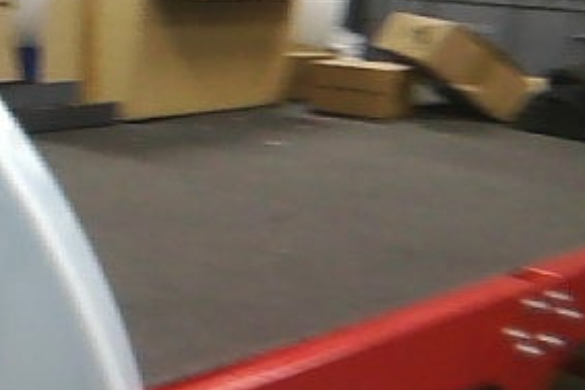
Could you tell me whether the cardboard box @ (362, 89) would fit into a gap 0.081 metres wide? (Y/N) N
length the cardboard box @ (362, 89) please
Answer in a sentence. The true length of the cardboard box @ (362, 89), not its pixel size, is 0.21 metres.
